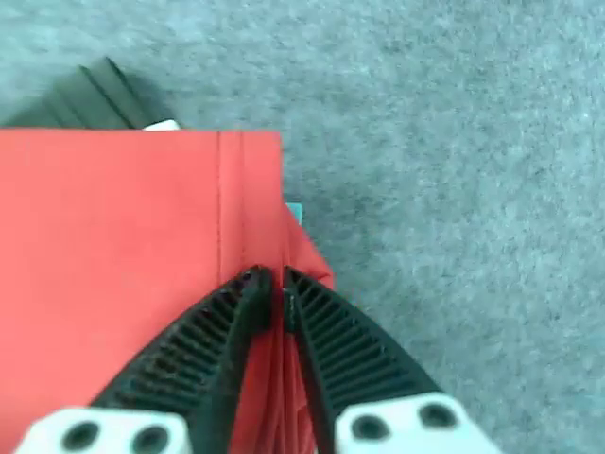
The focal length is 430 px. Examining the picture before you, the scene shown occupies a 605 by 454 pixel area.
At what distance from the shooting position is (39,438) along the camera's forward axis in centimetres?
7.1

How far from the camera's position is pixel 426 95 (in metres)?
0.177

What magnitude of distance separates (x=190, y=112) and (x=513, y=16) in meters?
0.140

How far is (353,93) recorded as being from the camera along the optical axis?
175mm

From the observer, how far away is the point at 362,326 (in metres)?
0.103

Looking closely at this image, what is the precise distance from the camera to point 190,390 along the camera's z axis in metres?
0.086

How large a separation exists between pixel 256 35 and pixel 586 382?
202 mm

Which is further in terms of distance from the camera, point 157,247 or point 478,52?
point 478,52

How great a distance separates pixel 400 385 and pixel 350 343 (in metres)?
0.015

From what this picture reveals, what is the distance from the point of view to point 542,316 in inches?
7.23

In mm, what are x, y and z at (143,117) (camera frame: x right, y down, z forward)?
(-60, -40, 168)

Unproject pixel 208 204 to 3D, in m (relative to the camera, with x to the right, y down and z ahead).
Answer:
(-0.029, -0.005, 0.140)

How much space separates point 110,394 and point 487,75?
177 mm

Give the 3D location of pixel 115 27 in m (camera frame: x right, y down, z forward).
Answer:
(-0.071, -0.075, 0.168)

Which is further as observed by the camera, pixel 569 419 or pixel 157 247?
pixel 569 419

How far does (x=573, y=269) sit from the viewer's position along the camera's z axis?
0.184 metres

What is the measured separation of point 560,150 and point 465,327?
85 mm

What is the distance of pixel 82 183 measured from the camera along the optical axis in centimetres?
13.9

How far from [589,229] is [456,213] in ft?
0.193

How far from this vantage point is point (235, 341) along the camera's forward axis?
105mm
